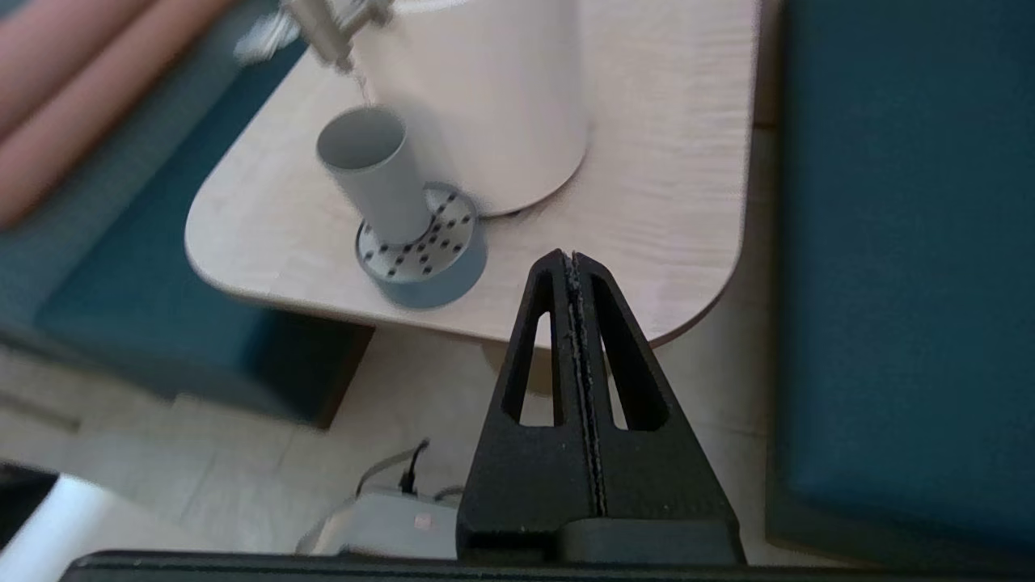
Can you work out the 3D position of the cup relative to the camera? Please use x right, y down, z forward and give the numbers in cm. [-13.2, -12.5, 45.5]
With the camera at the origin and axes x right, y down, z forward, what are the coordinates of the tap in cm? [-13.0, -18.2, 35.8]
